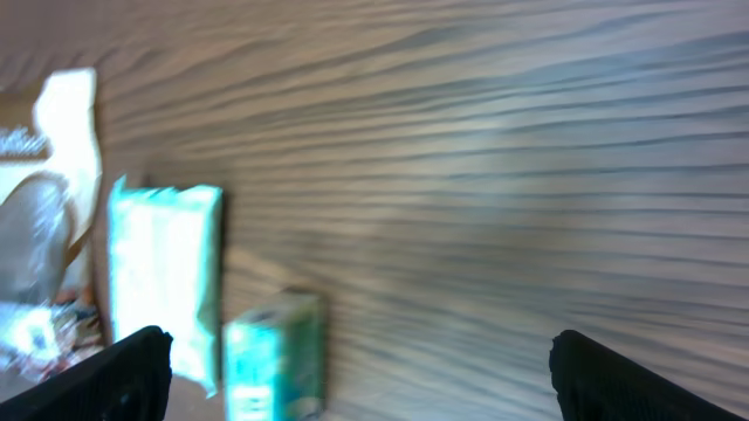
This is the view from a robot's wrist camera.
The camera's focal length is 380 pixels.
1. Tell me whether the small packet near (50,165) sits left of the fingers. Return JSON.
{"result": true}
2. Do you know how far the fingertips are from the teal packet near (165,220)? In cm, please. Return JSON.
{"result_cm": 16.7}
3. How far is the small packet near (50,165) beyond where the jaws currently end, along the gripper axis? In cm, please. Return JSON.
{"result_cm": 18.7}
